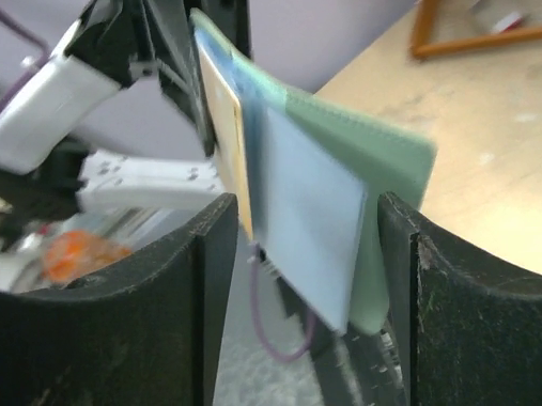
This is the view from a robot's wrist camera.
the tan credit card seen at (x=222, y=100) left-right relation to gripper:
Left
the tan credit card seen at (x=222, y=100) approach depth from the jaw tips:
4.9 centimetres
